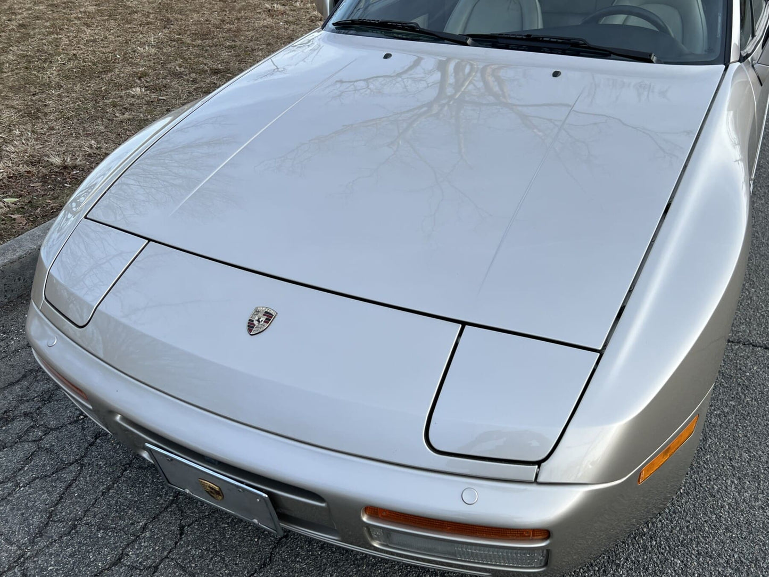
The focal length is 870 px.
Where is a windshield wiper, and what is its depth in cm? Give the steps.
Position in the image: (561, 46)
Edges: (468, 35), (660, 60)
Apparent size = sqrt((660 - 468)**2 + (60 - 35)**2) = 194 px
Physical size ~ 51.5 cm
Distance from the camera = focal length * physical size / apparent size = 870 * 51.5 / 194 = 231.0 cm
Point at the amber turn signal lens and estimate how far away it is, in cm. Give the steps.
Position in the image: (455, 527)
Edges: (363, 510), (549, 536)
Apparent size = sqrt((549 - 363)**2 + (536 - 510)**2) = 188 px
Physical size ~ 32.7 cm
Distance from the camera = focal length * physical size / apparent size = 870 * 32.7 / 188 = 151.3 cm
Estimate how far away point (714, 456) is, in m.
2.10
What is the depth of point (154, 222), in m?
1.94
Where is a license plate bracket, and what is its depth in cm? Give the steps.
Position in the image: (217, 490)
Edges: (146, 447), (281, 528)
Apparent size = sqrt((281 - 146)**2 + (528 - 447)**2) = 157 px
Physical size ~ 30.7 cm
Distance from the camera = focal length * physical size / apparent size = 870 * 30.7 / 157 = 170.1 cm
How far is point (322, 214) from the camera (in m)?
1.87
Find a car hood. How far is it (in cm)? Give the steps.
Position in the image: (430, 179)
Edges: (121, 179), (674, 179)
Apparent size = 674 - 121 = 553 px
Physical size ~ 122.7 cm
Distance from the camera = focal length * physical size / apparent size = 870 * 122.7 / 553 = 193.0 cm
